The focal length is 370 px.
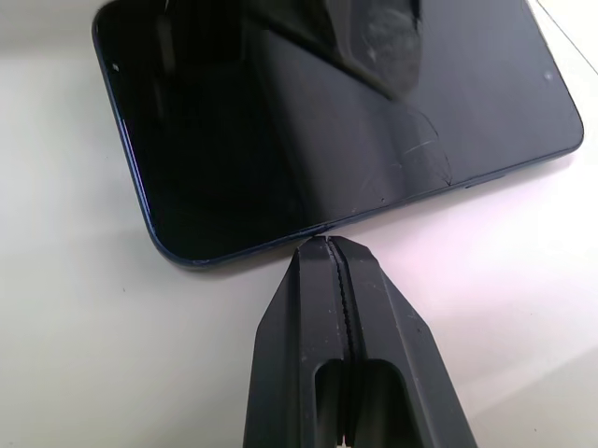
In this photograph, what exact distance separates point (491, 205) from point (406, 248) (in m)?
0.033

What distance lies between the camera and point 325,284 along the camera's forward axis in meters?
0.070

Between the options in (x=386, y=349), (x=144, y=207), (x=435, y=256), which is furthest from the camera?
(x=435, y=256)

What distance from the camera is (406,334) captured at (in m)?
0.064

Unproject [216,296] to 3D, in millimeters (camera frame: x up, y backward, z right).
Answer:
(-19, -95, -20)

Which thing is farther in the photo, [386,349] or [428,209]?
[428,209]

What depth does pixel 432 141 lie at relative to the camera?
0.109 metres

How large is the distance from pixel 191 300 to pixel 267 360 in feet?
0.124

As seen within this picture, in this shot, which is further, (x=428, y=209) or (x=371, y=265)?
(x=428, y=209)

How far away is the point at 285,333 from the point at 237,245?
0.102ft

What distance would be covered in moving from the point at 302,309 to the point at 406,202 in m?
0.057

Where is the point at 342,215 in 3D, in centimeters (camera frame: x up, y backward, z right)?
(0.2, -9.9, 1.3)

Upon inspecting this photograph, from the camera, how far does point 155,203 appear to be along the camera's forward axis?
0.278ft

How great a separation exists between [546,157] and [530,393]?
0.241ft

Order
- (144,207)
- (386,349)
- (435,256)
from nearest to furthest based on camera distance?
(386,349), (144,207), (435,256)

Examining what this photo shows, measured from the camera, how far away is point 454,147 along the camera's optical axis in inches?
4.34

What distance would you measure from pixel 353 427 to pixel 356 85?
0.085 metres

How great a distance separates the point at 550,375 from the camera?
10.7 centimetres

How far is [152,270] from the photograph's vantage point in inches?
3.65

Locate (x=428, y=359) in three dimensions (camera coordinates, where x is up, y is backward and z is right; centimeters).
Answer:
(-2.3, -6.1, 2.2)

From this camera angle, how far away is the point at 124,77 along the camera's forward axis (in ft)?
0.312

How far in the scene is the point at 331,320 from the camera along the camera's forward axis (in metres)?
0.063

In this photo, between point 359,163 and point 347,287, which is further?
point 359,163
